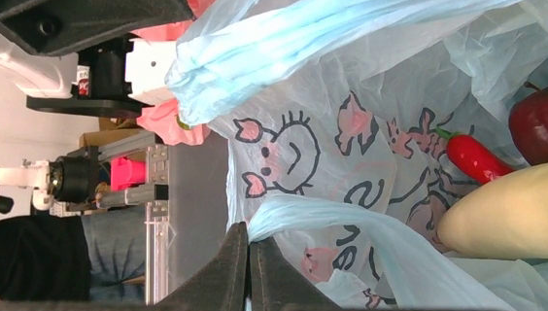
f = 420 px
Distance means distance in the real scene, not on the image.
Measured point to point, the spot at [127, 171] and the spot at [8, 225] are 40.5 centimeters apart.
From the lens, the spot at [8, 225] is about 102.7 centimeters away.
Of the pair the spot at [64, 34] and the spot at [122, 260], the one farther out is the spot at [122, 260].
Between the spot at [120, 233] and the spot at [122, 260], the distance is 7.3 centimeters.
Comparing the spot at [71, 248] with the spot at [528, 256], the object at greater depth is the spot at [71, 248].
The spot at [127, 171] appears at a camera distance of 90.1 centimeters.
